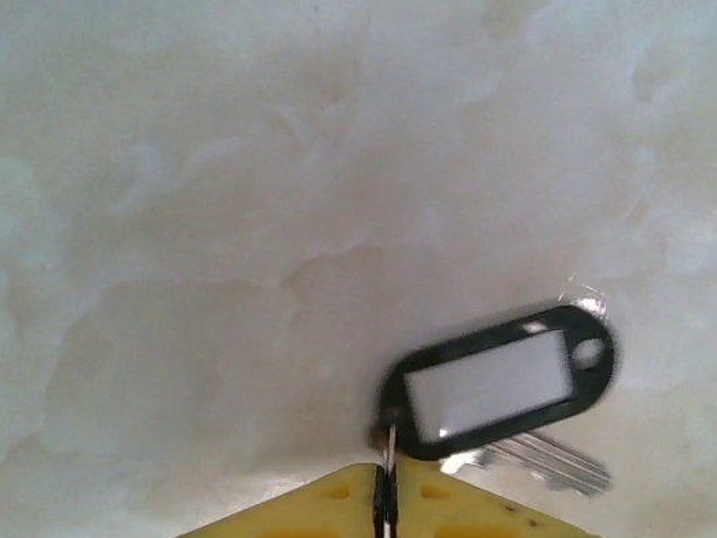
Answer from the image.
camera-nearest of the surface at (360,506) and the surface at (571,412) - the surface at (360,506)
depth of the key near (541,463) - 10.5 centimetres
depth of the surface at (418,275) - 9.7 centimetres
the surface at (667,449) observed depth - 10.8 centimetres
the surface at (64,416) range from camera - 9.6 centimetres
